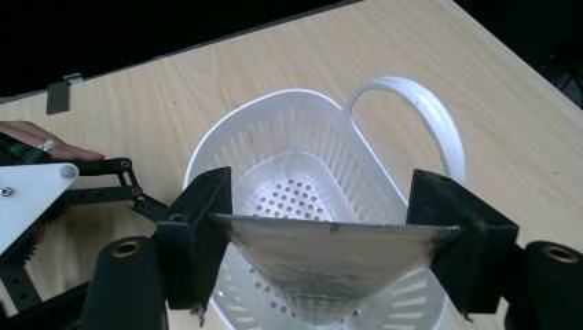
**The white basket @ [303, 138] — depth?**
9.4 inches.

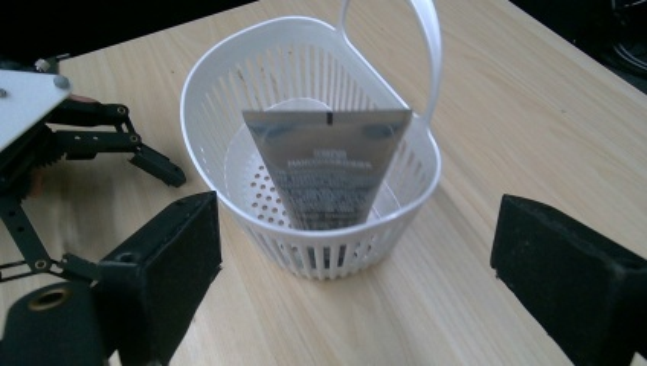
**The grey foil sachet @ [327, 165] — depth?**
5.5 inches.

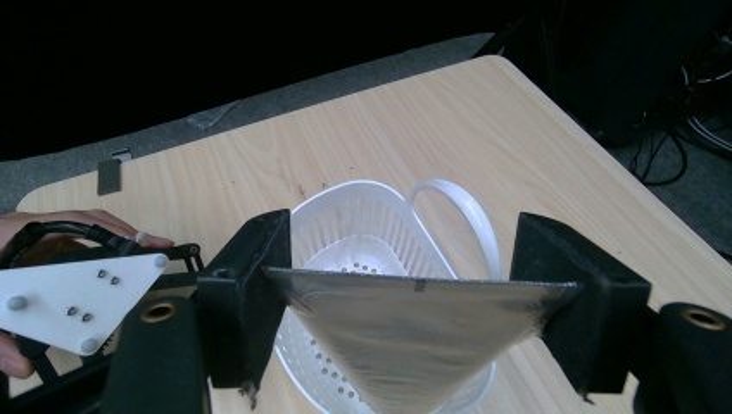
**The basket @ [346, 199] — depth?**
11.0 inches.

